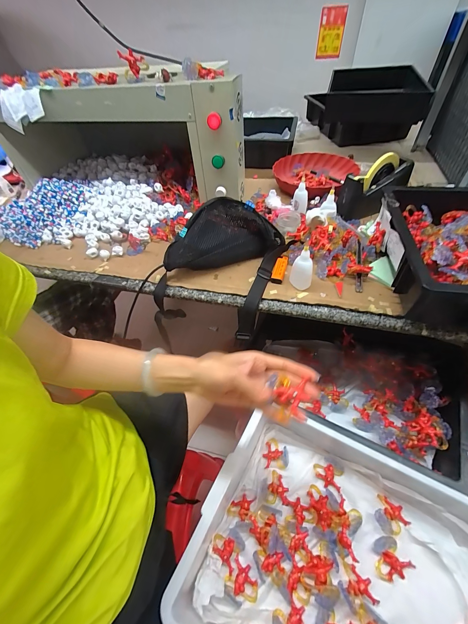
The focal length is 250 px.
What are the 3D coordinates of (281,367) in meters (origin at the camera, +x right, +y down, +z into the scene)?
(0.062, 0.074, 0.335)

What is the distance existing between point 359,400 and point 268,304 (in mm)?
338

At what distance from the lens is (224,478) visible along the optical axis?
437 millimetres

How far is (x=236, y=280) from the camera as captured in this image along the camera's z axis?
1.747ft

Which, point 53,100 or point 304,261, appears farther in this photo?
point 53,100

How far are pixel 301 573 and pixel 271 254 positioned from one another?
570 millimetres

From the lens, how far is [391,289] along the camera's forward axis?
0.483 m

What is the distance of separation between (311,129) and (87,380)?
134.1 cm

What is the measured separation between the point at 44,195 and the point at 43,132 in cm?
46.3

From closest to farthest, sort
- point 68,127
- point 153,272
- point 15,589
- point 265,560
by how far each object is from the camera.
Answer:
1. point 15,589
2. point 265,560
3. point 153,272
4. point 68,127

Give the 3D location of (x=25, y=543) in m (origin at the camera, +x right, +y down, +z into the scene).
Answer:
(-0.170, 0.188, 0.208)

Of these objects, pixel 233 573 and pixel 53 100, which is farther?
pixel 53 100

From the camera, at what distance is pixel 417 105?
0.881 metres

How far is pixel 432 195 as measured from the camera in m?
0.522

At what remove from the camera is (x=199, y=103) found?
545mm

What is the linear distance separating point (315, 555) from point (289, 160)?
103.8cm

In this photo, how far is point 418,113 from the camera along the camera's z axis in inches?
35.66

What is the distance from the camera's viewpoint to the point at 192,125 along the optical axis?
58.0cm

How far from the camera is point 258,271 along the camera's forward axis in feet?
1.730

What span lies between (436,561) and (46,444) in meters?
0.619

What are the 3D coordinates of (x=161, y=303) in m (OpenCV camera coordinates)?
(-0.160, -0.018, 0.562)

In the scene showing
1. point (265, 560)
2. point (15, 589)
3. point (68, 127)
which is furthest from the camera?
point (68, 127)

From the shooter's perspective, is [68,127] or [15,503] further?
[68,127]
